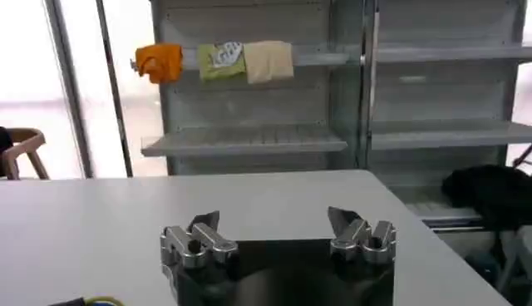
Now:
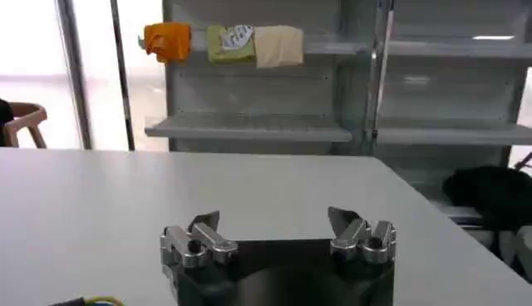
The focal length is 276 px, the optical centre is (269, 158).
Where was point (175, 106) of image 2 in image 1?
[171, 123]
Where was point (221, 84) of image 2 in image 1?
[215, 99]
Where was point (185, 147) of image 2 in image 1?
[183, 164]
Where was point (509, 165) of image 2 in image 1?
[507, 164]
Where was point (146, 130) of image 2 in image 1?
[143, 150]
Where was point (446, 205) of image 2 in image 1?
[445, 207]
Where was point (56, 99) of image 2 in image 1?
[53, 123]
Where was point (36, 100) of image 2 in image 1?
[34, 125]
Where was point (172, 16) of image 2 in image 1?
[164, 36]
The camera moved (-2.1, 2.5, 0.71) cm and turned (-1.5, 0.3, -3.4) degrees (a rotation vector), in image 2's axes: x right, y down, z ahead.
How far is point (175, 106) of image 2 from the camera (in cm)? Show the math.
Match in image 1: (171, 123)
Lens distortion: small
Without the rotation = (171, 123) rotated by (1.5, -0.3, 3.4) degrees = (171, 110)
Parallax in x = 171 - 175 = -4 px, too small to triangulate
Depth by eye ~ 154.9 cm
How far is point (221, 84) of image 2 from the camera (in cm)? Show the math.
Match in image 1: (215, 99)
Lens distortion: small
Without the rotation = (215, 99) rotated by (1.5, -0.3, 3.4) degrees = (217, 88)
Parallax in x = 217 - 221 = -4 px, too small to triangulate
Depth by eye ~ 150.8 cm
